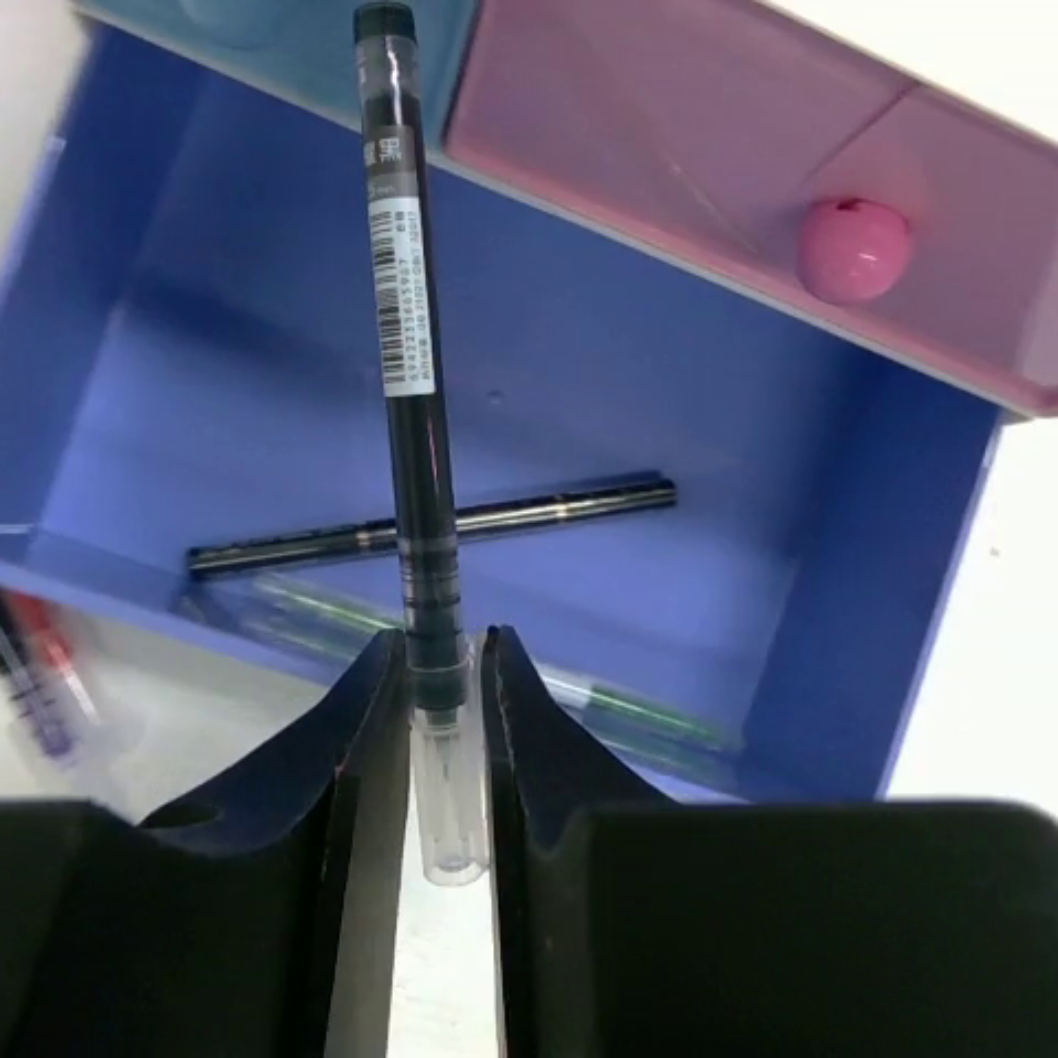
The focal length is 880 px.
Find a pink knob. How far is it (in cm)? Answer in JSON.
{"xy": [856, 241], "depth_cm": 14.7}
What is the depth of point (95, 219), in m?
0.204
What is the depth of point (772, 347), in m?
0.273
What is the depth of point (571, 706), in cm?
26.5
